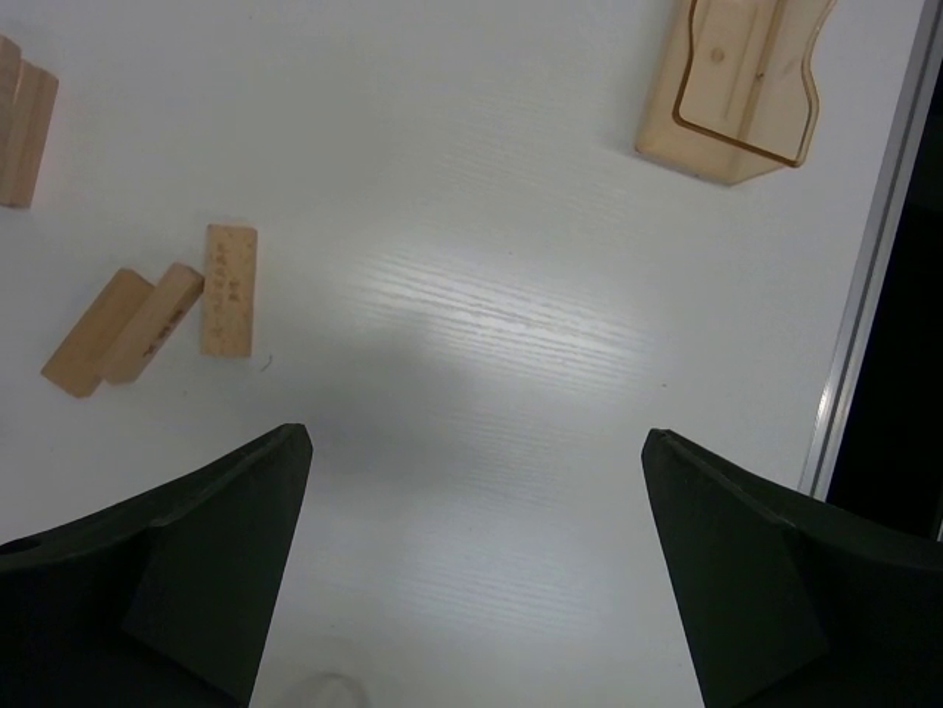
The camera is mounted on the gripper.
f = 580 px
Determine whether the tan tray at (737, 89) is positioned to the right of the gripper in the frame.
Yes

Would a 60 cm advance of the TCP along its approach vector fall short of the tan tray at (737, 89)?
No

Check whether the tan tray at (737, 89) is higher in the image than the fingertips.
Yes

